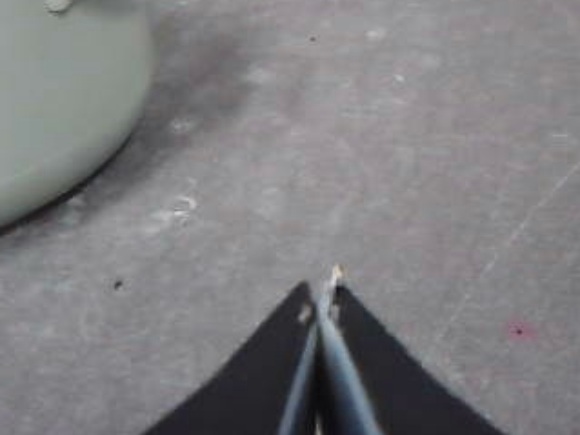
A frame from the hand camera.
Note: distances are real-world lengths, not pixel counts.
range pixel (17,153) to pixel (175,279) - 8.2 cm
excess range of pixel (144,170) relative to pixel (560,310) - 10.5 cm
pixel (144,170) ↔ pixel (560,310) distance - 21.0 cm
distance camera to pixel (280,272) - 33.6 cm
sensor-to-pixel (388,22) distance - 52.8 cm
direct distance pixel (280,272)–pixel (222,242) - 3.4 cm
distance from camera to pixel (175,279) - 33.9 cm
pixel (17,153) depth from viewpoint - 33.8 cm
